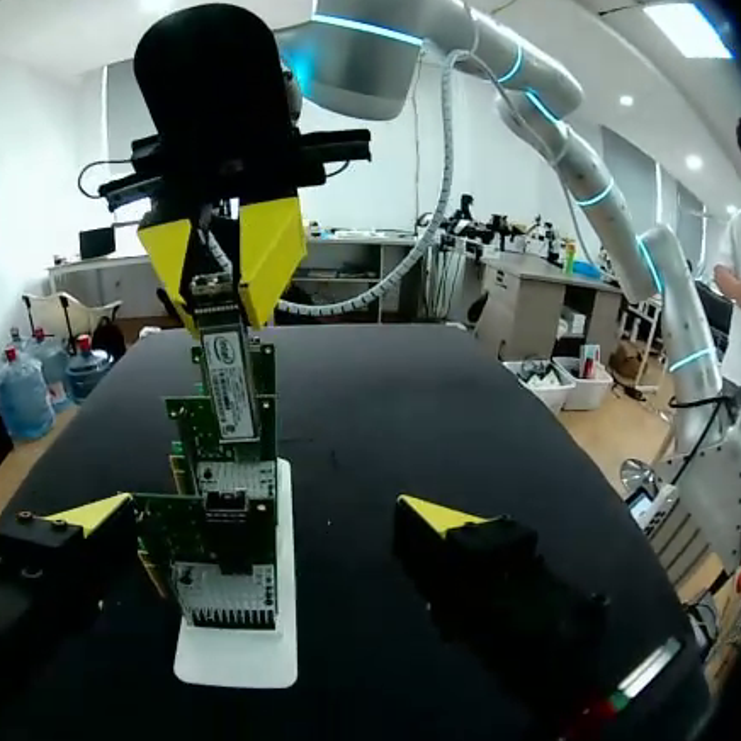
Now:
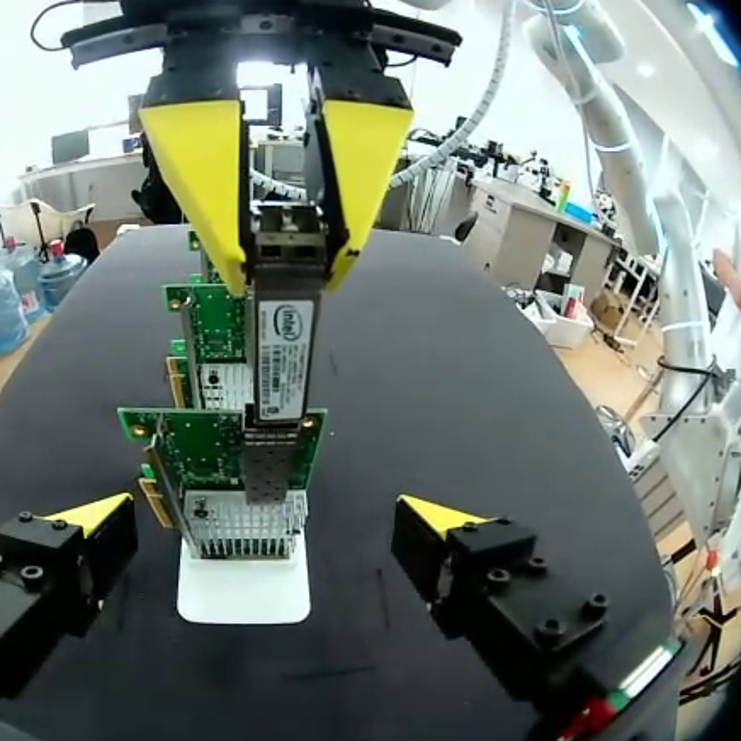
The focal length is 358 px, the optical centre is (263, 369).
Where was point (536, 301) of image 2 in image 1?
[554, 369]
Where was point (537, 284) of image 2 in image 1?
[554, 351]
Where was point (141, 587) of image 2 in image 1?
[142, 648]
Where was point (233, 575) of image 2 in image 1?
[225, 642]
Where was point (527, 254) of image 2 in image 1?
[541, 323]
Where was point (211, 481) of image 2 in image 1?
[194, 548]
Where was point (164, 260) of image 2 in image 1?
[180, 364]
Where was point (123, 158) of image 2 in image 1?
[146, 258]
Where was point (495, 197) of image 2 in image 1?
[504, 272]
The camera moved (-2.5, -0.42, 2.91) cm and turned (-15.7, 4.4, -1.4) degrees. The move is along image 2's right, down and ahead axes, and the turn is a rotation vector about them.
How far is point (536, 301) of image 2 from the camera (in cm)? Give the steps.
In image 1: (554, 369)
Lens distortion: too large to triangulate
Depth by eye: about 162.3 cm
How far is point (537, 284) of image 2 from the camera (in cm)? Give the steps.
In image 1: (554, 351)
Lens distortion: too large to triangulate
Depth by eye: about 170.2 cm
